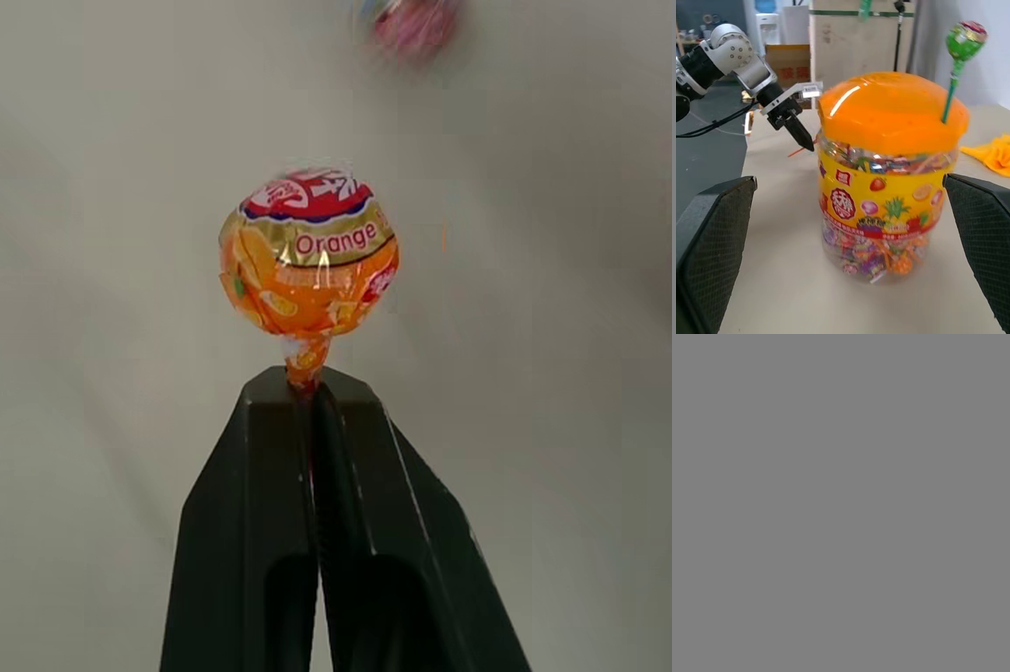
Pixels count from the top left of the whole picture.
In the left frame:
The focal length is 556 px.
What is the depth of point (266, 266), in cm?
8.1
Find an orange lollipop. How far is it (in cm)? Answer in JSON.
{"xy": [308, 270], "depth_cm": 7.9}
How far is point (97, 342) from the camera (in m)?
0.127
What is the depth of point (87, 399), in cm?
12.6
